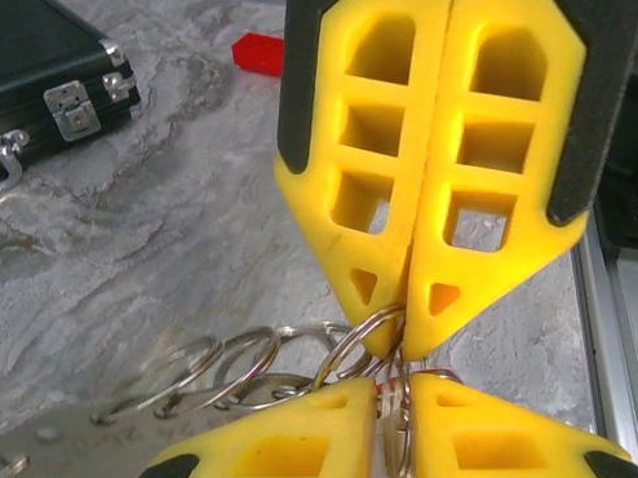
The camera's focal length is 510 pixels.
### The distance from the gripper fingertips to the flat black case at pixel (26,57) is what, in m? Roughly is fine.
It's 0.39 m.

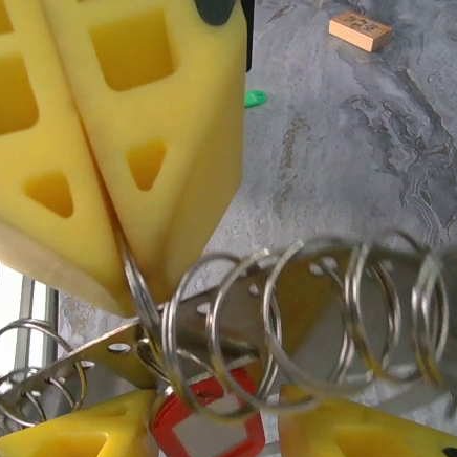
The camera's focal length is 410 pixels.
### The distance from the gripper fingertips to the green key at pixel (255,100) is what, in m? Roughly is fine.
It's 0.34 m.

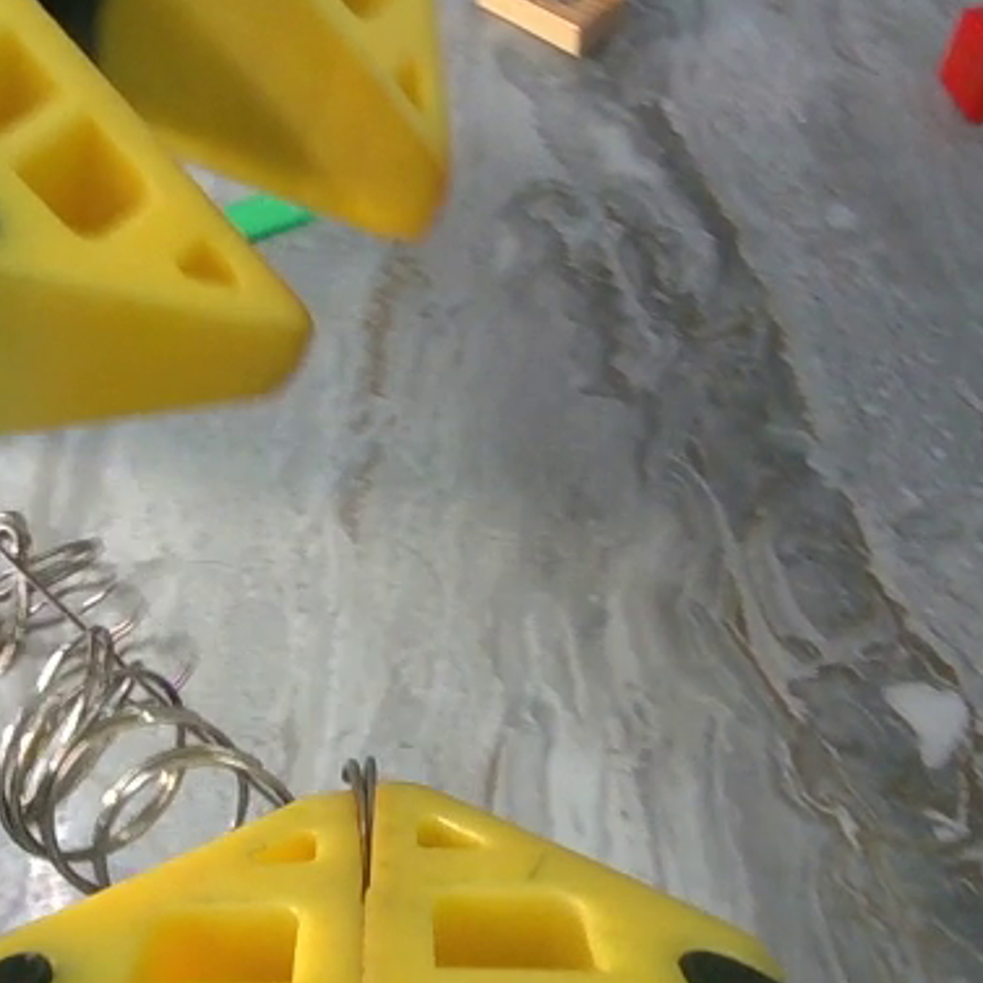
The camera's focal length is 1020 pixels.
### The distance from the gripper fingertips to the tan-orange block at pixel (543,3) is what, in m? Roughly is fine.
It's 0.40 m.

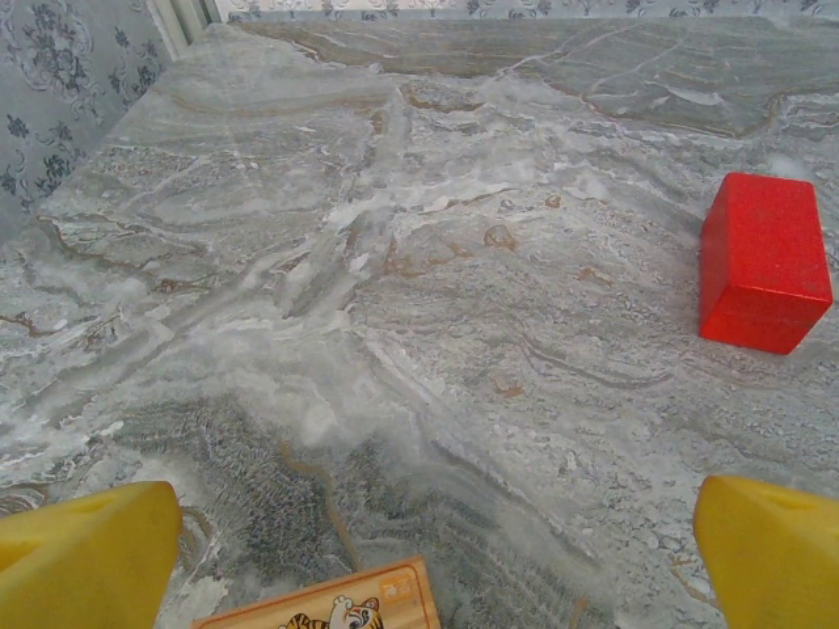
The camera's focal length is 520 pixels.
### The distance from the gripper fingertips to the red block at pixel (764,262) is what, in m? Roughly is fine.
It's 0.14 m.

